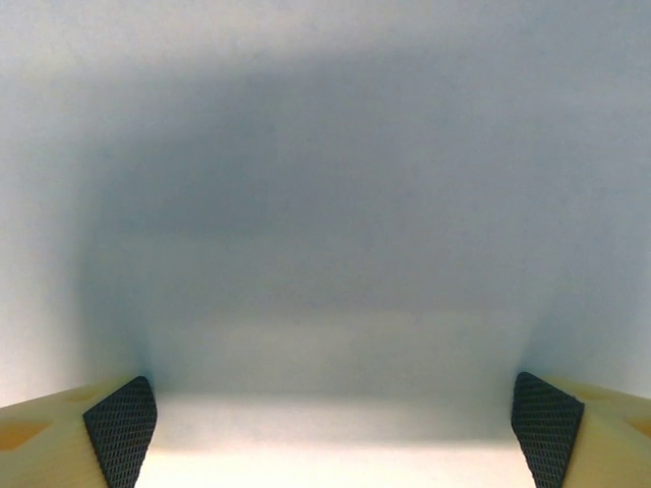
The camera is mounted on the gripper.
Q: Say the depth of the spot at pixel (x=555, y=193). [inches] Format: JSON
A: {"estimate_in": 3.4}
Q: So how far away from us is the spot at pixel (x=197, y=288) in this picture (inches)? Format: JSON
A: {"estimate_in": 3.5}
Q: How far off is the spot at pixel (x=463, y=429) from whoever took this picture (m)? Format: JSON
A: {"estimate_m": 0.095}
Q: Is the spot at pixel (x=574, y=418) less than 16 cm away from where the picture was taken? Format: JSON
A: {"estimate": true}
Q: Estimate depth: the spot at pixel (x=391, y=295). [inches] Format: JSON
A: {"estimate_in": 3.5}
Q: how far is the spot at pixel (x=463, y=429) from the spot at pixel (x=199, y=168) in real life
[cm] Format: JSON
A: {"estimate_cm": 8.6}
